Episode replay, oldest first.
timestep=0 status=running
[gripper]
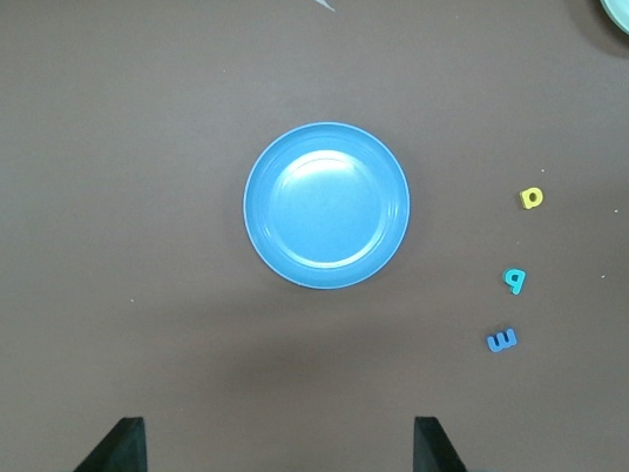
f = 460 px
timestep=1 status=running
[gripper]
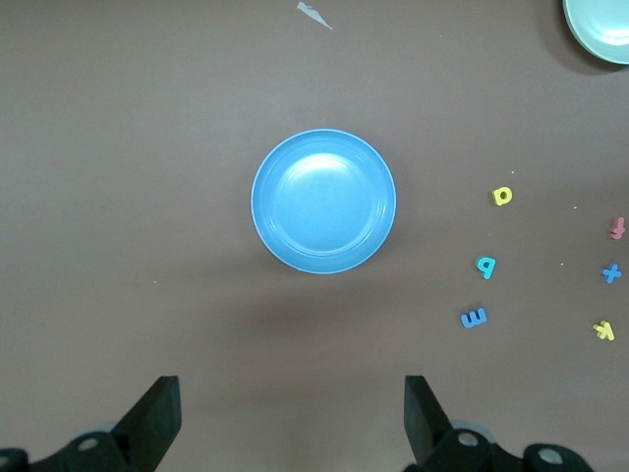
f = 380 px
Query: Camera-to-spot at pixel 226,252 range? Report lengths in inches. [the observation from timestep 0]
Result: 22.2 inches
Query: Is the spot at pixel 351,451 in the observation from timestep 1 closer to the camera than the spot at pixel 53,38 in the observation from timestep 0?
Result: No
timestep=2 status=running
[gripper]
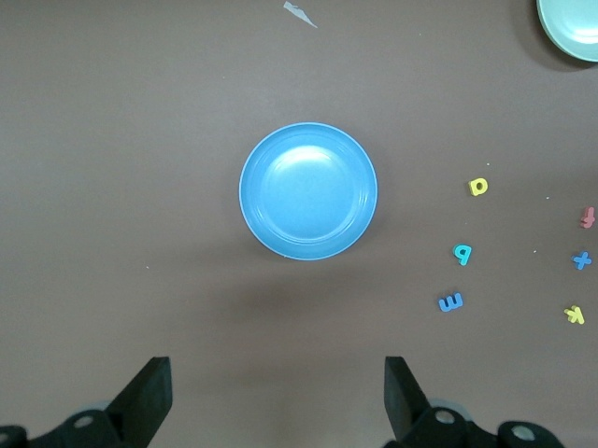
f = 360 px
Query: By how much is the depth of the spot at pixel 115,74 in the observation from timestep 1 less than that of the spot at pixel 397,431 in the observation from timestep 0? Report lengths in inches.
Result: 3.9 inches
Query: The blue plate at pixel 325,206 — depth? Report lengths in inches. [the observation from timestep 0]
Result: 22.1 inches
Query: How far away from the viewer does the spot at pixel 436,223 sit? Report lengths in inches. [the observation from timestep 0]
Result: 22.7 inches
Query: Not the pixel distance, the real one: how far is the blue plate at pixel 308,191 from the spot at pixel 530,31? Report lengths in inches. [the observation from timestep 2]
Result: 15.6 inches
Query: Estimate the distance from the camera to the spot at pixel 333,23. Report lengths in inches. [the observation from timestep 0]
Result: 21.6 inches
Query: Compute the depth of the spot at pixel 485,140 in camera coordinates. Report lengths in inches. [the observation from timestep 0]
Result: 22.5 inches
